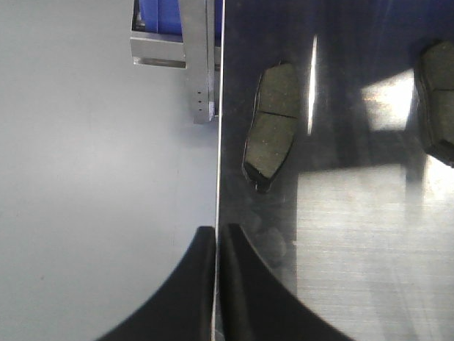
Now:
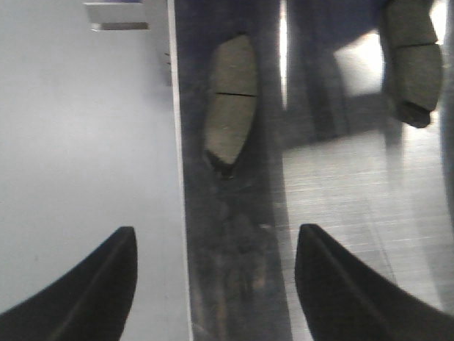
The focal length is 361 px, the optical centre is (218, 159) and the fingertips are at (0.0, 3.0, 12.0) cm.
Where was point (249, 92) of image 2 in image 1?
[291, 114]
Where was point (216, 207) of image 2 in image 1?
[250, 218]
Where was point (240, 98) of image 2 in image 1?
[282, 119]
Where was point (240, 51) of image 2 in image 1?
[285, 77]
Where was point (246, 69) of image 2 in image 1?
[289, 93]
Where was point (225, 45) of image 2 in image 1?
[271, 71]
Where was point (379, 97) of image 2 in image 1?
[404, 134]
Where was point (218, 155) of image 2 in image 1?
[258, 167]
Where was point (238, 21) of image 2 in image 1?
[283, 52]
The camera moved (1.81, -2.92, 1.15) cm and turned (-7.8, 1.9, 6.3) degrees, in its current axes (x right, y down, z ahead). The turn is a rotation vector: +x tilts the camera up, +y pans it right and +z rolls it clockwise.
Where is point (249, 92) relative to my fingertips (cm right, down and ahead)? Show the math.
Match in image 1: (291, 114)
Lens distortion: small
Without the rotation = (291, 114) rotated by (7.8, -1.9, -6.3) degrees = (272, 56)
Shift in y = 56 - 92 = -36 px
Pixels from centre = 56 - 159 = -103 px
Depth = (focal length * move down - pixels from centre * move ahead) / shift = (361 * (-2.92) - (-103) * 1.15) / (-36) = (-1054.12 - (-118.45)) / (-36) = -935.67 / (-36) = 26.0 cm
Right of the camera = (x - centre x) * depth / focal length = (249 - 218) * 26.0 / 361 = 2.2 cm
Down from the camera = (y - centre y) * depth / focal length = (92 - 159) * 26.0 / 361 = -4.8 cm
Offset = (right, down, depth) - fingertips = (2.2, -4.8, 26.0) - (0.0, 3.0, 12.0) = (2.2, -7.8, 14.0) cm
Would the fingertips close on that exact spot? no
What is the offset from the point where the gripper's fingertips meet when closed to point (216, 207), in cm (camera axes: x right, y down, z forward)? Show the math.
Match in image 1: (250, 218)
Lens distortion: small
Without the rotation = (250, 218) rotated by (7.8, -1.9, -6.3) degrees = (241, 165)
Shift in y = 165 - 207 = -42 px
Pixels from centre = 165 - 159 = 6 px
Depth = (focal length * move down - pixels from centre * move ahead) / shift = (361 * (-2.92) - 6 * 1.15) / (-42) = (-1054.12 - 6.9) / (-42) = -1061.02 / (-42) = 25.3 cm
Right of the camera = (x - centre x) * depth / focal length = (216 - 218) * 25.3 / 361 = -0.1 cm
Down from the camera = (y - centre y) * depth / focal length = (207 - 159) * 25.3 / 361 = 3.4 cm
Offset = (right, down, depth) - fingertips = (-0.1, 3.4, 25.3) - (0.0, 3.0, 12.0) = (-0.1, 0.4, 13.3) cm
Would the fingertips close on that exact spot? no
